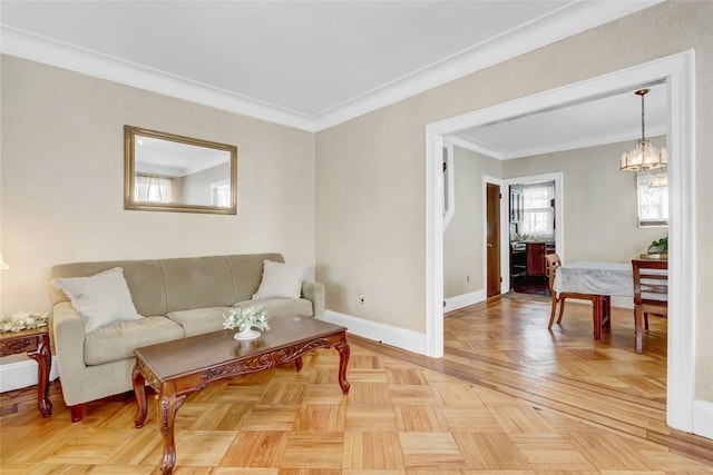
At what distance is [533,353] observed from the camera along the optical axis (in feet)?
10.7

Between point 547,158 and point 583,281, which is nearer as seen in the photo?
point 583,281

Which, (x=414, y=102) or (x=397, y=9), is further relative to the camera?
(x=414, y=102)

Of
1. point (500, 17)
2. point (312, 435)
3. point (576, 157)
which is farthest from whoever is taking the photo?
point (576, 157)

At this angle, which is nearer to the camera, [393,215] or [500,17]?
[500,17]

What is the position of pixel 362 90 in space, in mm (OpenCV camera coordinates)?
(64, -1534, 3574)

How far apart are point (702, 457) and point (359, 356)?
229cm

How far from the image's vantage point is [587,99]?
233cm

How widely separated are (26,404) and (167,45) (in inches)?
110

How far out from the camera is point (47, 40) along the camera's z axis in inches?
103

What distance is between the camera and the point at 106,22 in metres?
2.42

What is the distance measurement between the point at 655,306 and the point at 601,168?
2.91 meters

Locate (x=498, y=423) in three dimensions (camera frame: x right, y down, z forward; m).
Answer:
(0.86, 1.13, 2.08)

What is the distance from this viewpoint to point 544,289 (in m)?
6.77

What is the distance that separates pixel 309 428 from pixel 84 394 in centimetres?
141

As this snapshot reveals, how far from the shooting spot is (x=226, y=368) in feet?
6.15

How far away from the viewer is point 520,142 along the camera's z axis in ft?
18.1

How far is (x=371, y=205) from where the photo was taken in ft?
12.5

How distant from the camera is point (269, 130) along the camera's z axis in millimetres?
4066

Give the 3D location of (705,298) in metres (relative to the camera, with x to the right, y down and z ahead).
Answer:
(1.93, 0.34, 1.89)

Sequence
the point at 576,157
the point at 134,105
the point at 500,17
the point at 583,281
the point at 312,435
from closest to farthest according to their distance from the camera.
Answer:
1. the point at 312,435
2. the point at 500,17
3. the point at 134,105
4. the point at 583,281
5. the point at 576,157

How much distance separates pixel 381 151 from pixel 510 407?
8.54ft

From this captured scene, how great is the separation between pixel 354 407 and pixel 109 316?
182cm
